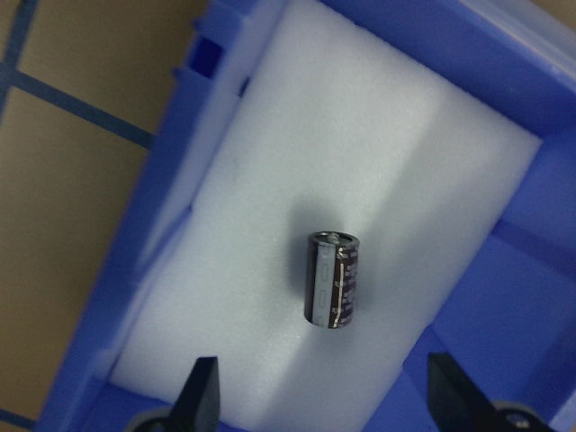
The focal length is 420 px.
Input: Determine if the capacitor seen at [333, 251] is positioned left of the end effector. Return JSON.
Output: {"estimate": false}
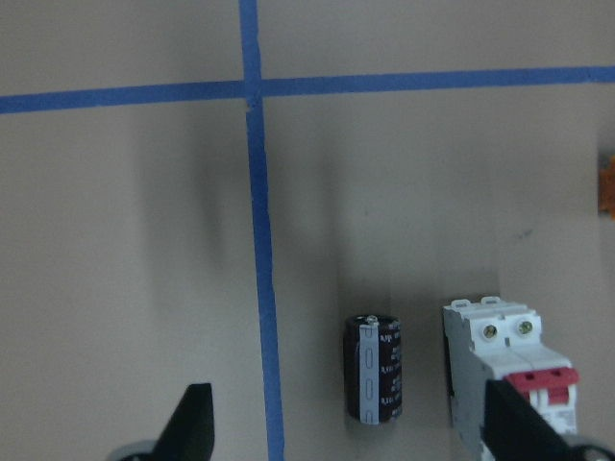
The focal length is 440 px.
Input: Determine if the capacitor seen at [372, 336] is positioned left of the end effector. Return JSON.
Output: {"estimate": false}
